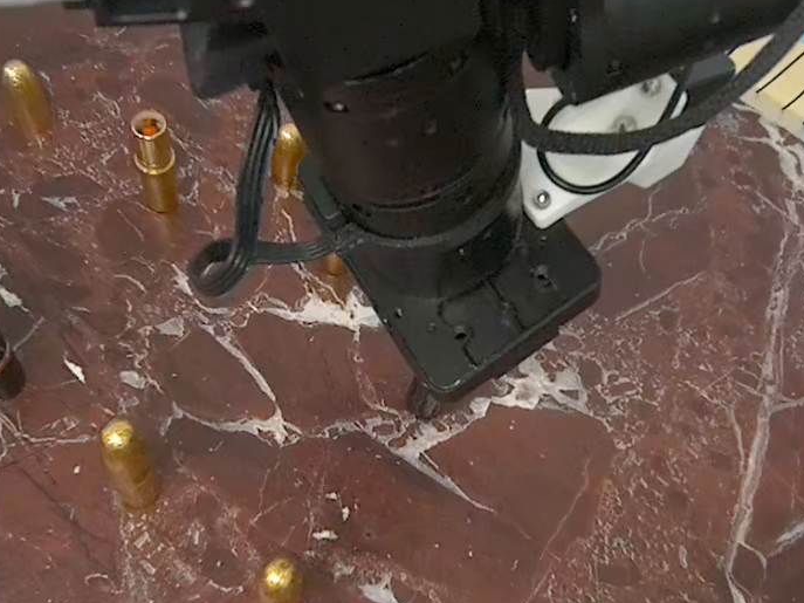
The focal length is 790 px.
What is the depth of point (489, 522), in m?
0.392
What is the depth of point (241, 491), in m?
0.378
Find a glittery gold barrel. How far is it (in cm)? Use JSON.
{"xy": [150, 131], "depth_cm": 39.0}
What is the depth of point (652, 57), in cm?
18.0
